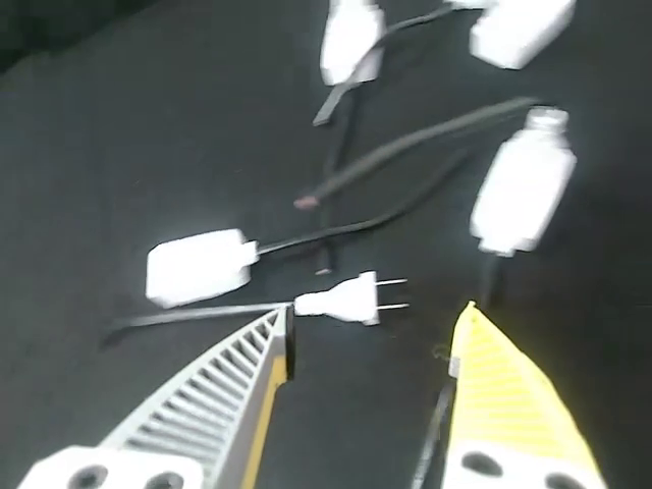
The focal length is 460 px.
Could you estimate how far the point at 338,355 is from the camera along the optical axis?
0.737 ft

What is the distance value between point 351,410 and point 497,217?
11.2 centimetres

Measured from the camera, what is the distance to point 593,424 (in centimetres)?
18.8

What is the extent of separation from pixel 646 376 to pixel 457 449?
16.3 cm

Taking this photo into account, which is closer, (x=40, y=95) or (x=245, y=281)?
(x=245, y=281)

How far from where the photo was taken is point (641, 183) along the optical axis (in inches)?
8.93

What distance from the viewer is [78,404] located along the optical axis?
246 mm

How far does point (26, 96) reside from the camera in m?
0.38

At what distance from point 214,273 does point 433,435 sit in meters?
0.13

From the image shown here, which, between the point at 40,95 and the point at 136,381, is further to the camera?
the point at 40,95

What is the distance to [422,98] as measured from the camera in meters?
0.28

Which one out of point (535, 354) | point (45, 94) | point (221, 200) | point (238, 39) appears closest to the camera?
point (535, 354)

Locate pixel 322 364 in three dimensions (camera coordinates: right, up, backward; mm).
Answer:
(3, -60, -224)

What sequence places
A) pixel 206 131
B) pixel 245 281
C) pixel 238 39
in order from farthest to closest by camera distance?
1. pixel 238 39
2. pixel 206 131
3. pixel 245 281

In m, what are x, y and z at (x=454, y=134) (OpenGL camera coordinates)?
(0.079, 0.059, -0.264)

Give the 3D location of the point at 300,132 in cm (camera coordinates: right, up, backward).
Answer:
(-1.0, 6.7, -29.1)

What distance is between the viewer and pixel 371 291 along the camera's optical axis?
221 mm

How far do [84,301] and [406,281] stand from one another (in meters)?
0.19

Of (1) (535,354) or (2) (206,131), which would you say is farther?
(2) (206,131)

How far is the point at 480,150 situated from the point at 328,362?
14.1cm

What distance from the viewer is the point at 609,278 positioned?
0.692 feet

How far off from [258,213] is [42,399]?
155 millimetres

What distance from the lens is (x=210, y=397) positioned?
92mm
